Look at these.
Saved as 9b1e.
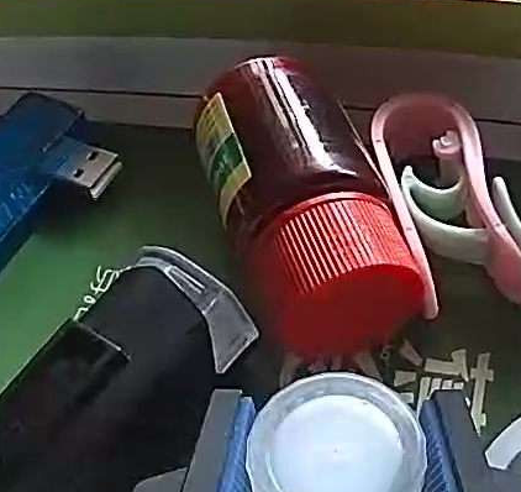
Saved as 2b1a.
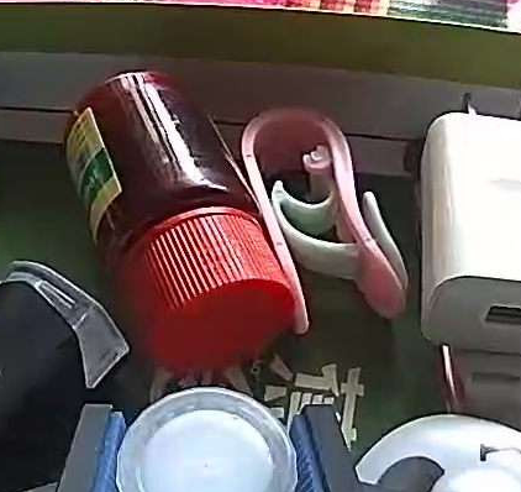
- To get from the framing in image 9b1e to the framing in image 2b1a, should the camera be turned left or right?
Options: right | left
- right
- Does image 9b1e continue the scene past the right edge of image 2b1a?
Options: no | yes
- no
